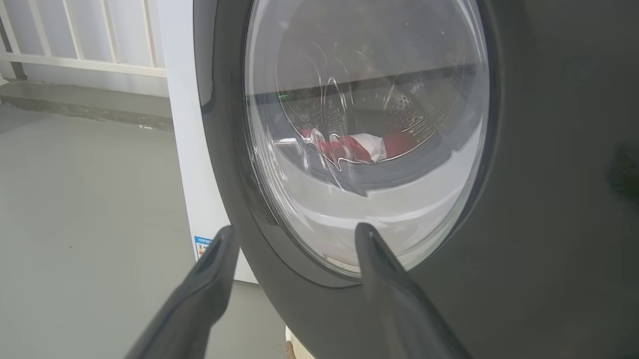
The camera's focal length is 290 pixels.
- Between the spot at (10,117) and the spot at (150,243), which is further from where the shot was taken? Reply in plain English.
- The spot at (10,117).
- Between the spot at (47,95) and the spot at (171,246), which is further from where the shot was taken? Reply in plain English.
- The spot at (47,95).
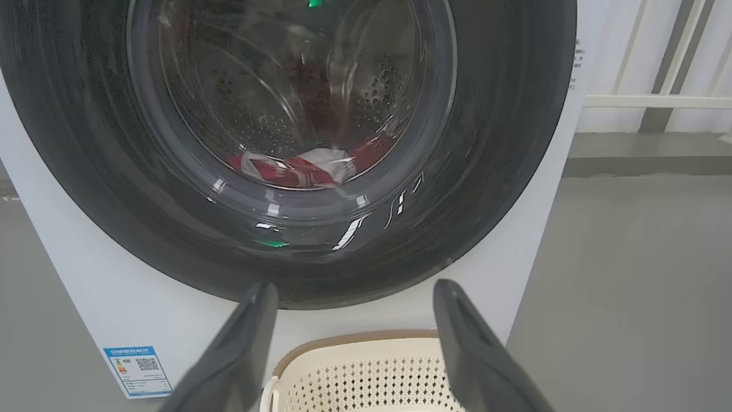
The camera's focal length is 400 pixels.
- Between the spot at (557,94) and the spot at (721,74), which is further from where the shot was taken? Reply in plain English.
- The spot at (721,74).
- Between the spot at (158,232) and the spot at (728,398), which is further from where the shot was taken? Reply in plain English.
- The spot at (728,398).
